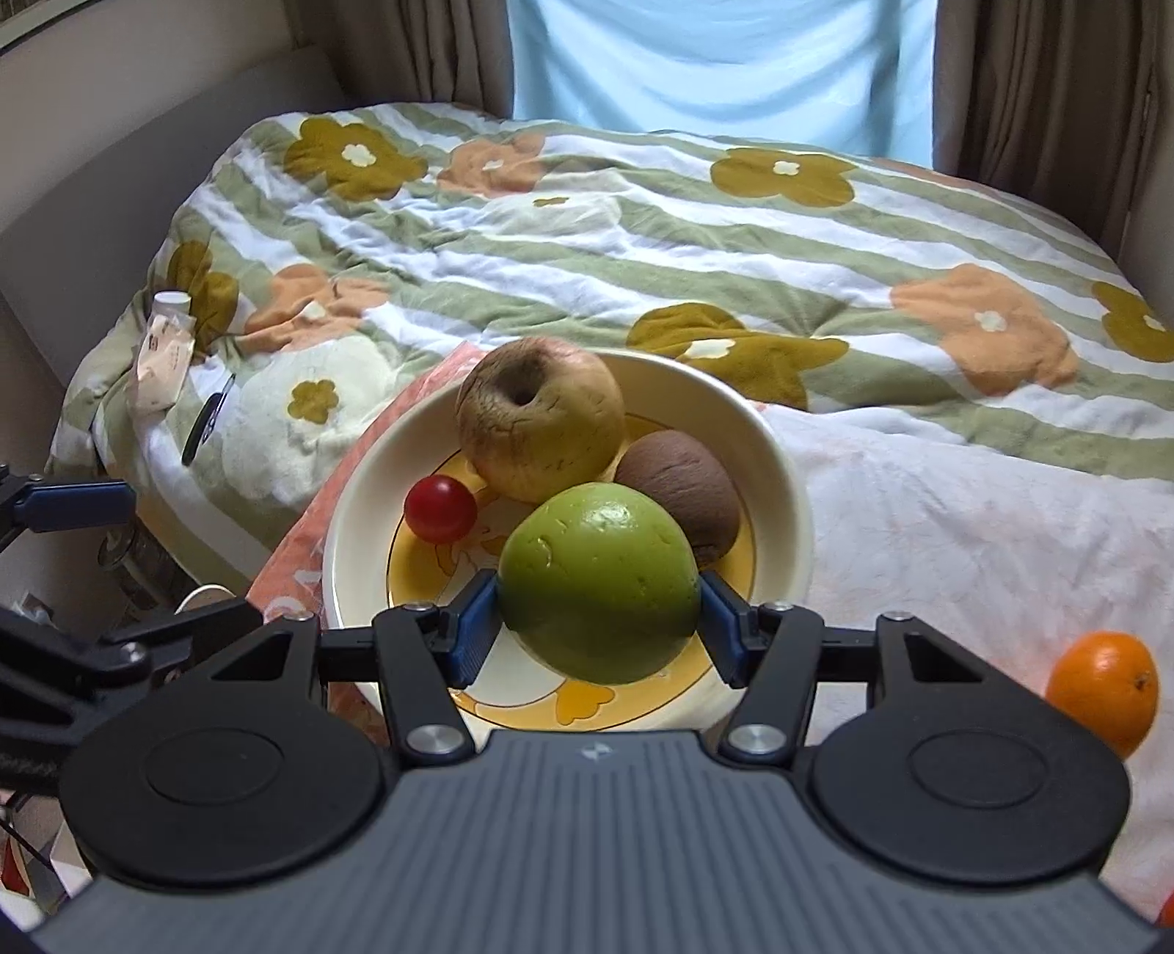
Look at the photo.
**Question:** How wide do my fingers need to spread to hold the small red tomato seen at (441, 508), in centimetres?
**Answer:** Probably around 3.3 centimetres.

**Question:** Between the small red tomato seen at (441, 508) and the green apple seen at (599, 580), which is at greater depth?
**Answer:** The small red tomato, I'd say.

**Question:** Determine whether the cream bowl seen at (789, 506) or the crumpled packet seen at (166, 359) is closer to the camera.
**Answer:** Closer: the cream bowl

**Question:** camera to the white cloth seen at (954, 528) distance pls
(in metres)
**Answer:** Maybe 0.218 metres.

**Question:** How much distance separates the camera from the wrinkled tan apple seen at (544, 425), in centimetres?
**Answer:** It's 20.9 centimetres away.

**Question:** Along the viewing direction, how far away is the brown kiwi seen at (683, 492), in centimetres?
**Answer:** It's roughly 20.6 centimetres from the lens.

